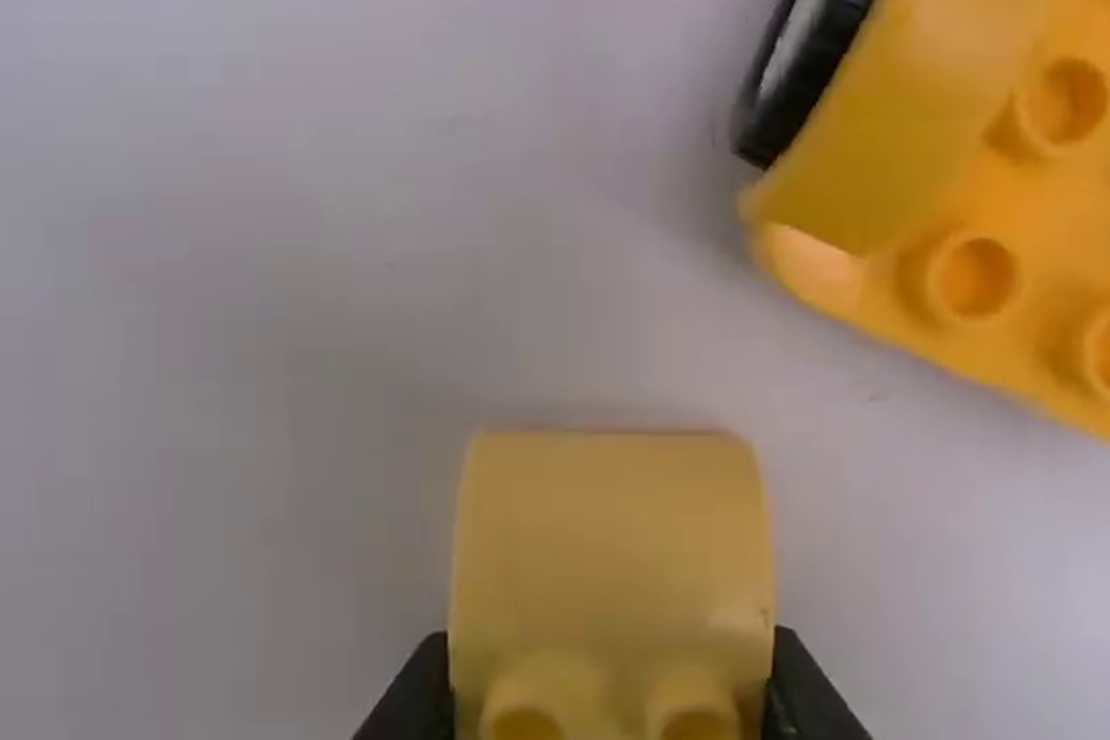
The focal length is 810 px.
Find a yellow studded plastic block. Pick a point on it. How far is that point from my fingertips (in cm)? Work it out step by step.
Where the fingertips would meet: pixel (605, 681), depth ≈ 9.5 cm
Yellow studded plastic block: pixel (613, 617), depth ≈ 7.7 cm
Ahead = object depth − fingertip depth = 7.7 − 9.5 = -1.8 cm
Right of the fingertips ≈ 0.1 cm
Down from the fingertips ≈ -1.3 cm
Distance = √(ahead² + right² + down²) = √((-1.8)² + 0.1² + (-1.3)²) = 2.2 cm
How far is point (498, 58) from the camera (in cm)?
8.6
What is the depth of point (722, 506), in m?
0.08
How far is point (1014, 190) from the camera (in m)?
0.07
